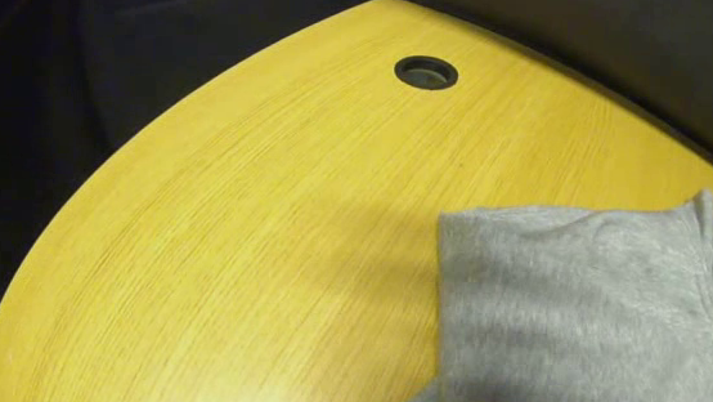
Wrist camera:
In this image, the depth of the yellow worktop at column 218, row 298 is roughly eight inches.
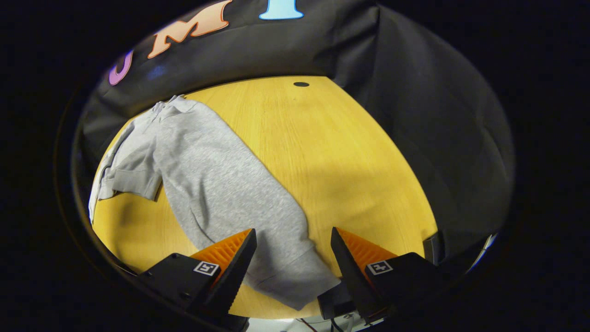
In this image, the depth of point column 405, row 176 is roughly eight inches.
